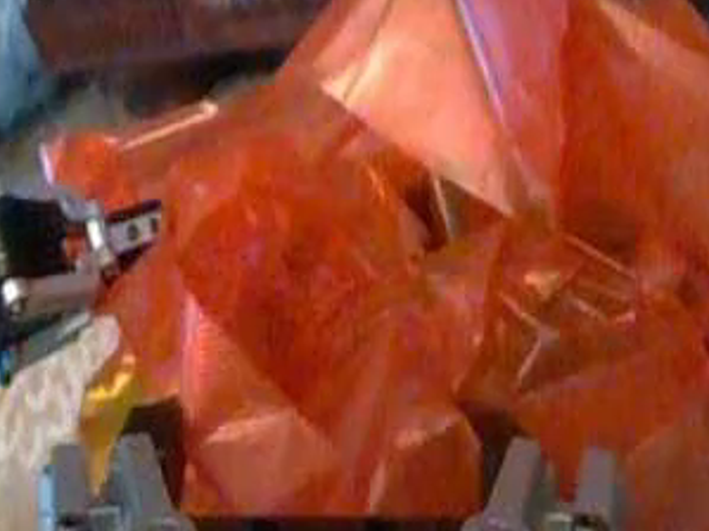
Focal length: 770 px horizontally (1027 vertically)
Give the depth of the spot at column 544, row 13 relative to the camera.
27.2 cm

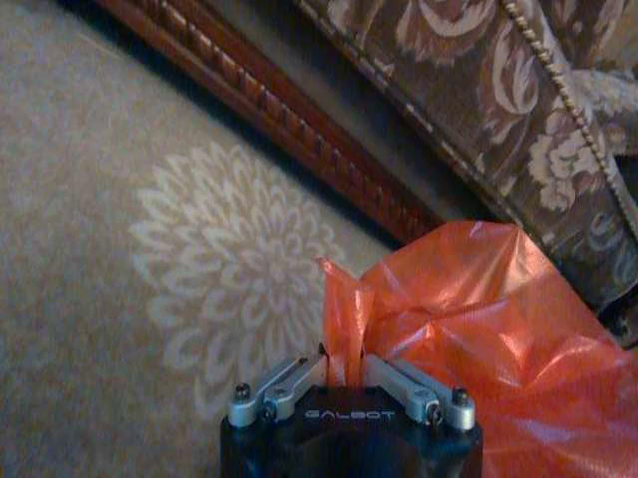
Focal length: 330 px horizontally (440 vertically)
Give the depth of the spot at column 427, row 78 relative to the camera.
47.4 cm

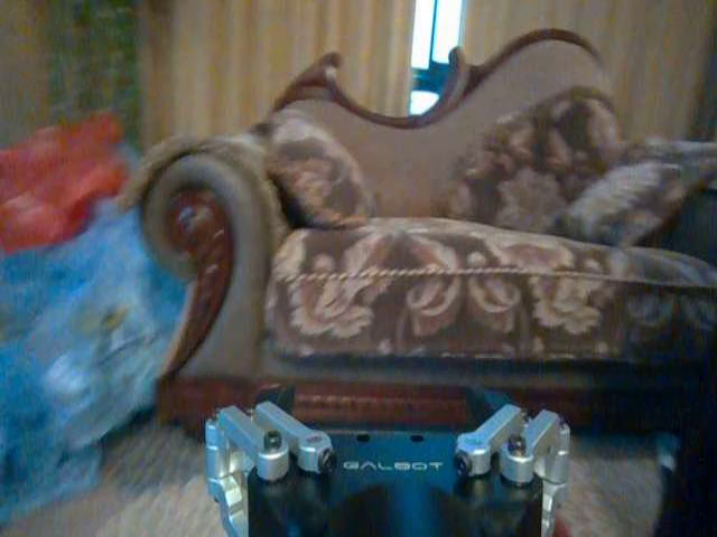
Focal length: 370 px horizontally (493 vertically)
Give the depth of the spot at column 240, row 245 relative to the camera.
88.2 cm

